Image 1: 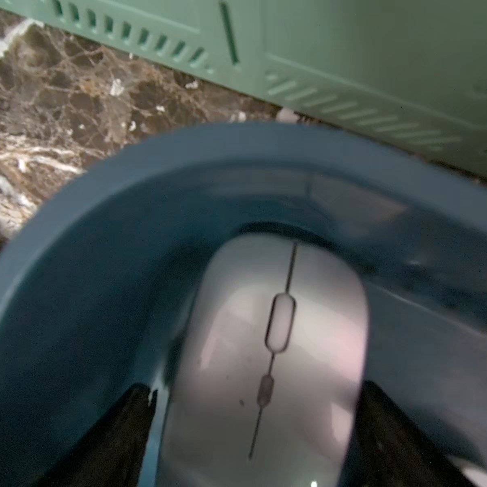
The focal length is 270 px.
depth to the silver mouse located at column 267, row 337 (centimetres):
8.0
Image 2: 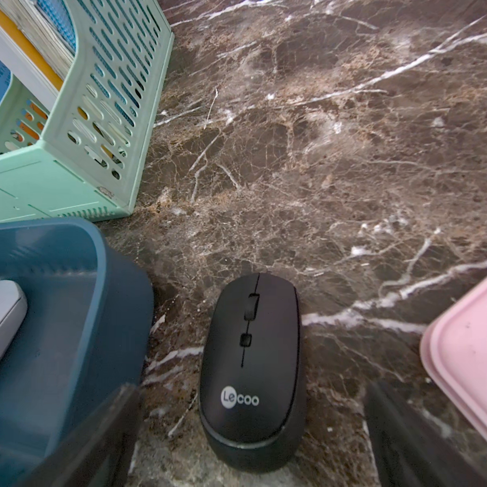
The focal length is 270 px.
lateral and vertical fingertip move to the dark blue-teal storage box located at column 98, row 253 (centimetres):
left 8.9 and up 1.3
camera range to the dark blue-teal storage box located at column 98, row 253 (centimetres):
15.9
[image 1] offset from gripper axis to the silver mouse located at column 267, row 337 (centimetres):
right 0.5 and up 3.0
